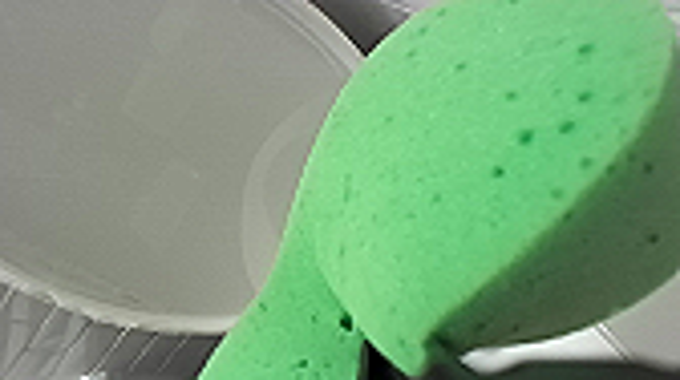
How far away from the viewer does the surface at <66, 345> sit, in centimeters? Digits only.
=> 73.4
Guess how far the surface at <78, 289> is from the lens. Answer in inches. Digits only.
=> 12.7
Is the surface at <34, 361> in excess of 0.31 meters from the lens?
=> yes
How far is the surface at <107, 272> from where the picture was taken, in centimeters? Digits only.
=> 33.4
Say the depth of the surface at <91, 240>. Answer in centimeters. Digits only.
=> 31.7
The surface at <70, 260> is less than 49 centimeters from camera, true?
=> yes
